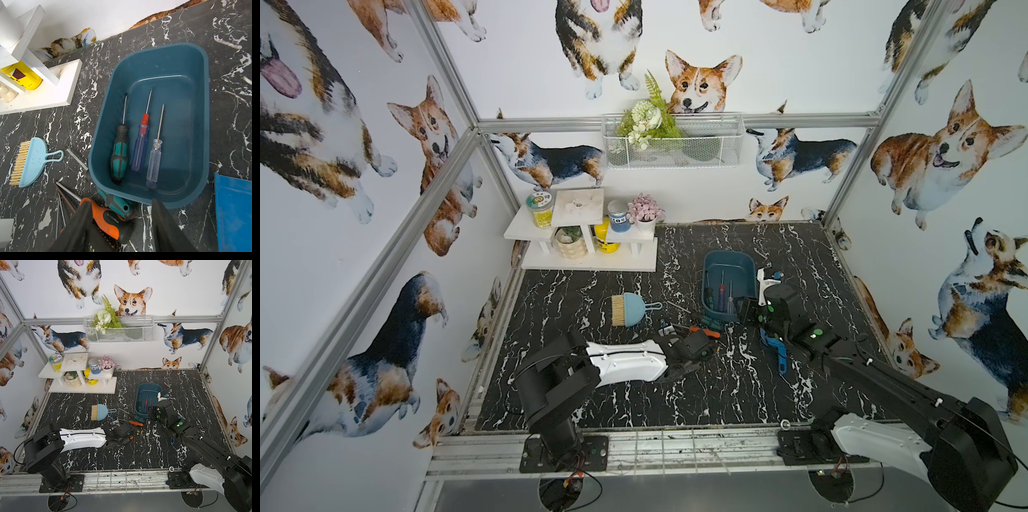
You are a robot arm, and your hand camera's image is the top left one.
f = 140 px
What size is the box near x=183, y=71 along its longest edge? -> 25.4 centimeters or so.
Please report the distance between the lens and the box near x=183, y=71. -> Its depth is about 28.1 centimeters.
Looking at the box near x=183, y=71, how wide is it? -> It's about 16.7 centimeters across.
